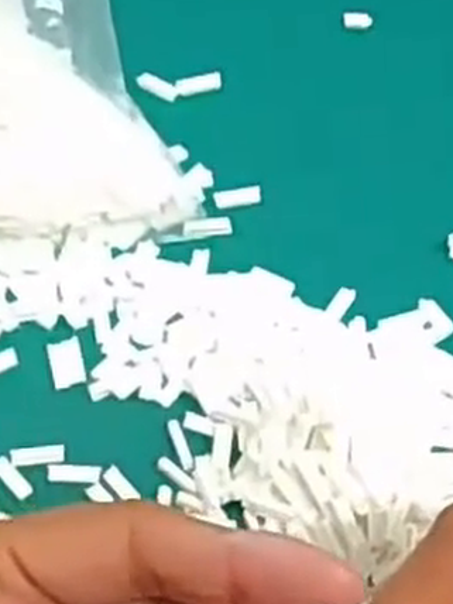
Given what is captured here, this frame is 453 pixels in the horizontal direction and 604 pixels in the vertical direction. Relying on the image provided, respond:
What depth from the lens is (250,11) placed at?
383 mm

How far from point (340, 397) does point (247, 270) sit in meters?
0.05

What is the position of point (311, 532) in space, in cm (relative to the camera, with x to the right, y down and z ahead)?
(2.2, 5.9, 27.8)

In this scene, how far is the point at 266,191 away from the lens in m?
0.34

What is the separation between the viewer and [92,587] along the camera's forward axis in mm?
204

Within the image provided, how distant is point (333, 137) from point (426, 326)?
0.08 meters

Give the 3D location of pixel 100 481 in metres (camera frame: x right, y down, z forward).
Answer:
(-0.033, 0.048, 0.296)

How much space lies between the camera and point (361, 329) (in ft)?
1.02

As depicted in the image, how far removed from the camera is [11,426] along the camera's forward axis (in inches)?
12.13

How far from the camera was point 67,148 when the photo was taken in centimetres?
33.4

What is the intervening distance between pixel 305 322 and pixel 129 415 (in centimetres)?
5.6

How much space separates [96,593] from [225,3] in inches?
9.47

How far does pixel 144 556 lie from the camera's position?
0.20 metres

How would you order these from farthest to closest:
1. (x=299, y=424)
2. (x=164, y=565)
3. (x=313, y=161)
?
(x=313, y=161) → (x=299, y=424) → (x=164, y=565)

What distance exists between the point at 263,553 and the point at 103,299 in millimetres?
143

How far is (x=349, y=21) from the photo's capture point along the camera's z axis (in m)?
0.38

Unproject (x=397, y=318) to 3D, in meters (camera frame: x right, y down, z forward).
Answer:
(0.049, 0.005, 0.313)

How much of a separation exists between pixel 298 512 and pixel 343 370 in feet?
0.15

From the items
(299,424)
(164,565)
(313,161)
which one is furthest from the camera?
(313,161)

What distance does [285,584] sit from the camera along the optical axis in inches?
7.56

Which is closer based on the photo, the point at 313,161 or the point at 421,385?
the point at 421,385

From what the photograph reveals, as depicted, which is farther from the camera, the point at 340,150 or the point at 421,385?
the point at 340,150

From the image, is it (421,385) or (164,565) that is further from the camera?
(421,385)
